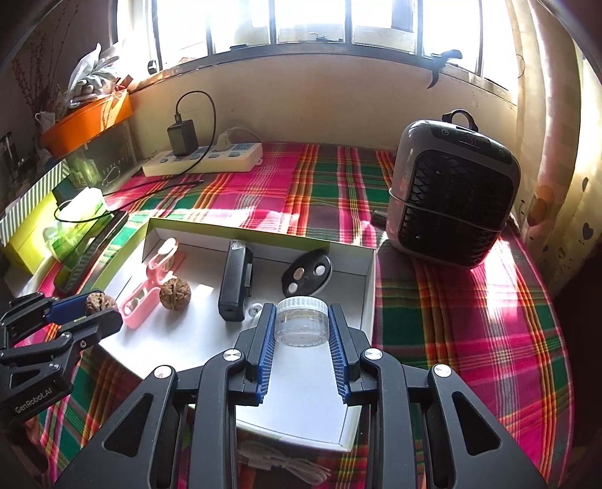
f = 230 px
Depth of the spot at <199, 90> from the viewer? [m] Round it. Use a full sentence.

Seen from the camera, the spot at <199, 90> lies at a depth of 0.37 m.

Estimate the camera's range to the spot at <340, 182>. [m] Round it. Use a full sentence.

The photo places the spot at <340, 182> at a depth of 0.33 m.

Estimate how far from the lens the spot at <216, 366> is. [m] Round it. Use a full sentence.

Relative to the camera, the spot at <216, 366> sits at a depth of 0.07 m.

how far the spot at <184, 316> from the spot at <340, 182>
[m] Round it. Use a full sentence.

The spot at <184, 316> and the spot at <340, 182> sit about 0.27 m from each other.

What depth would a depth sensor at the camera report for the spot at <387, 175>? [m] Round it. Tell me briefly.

The scene depth at the spot at <387, 175> is 0.35 m.

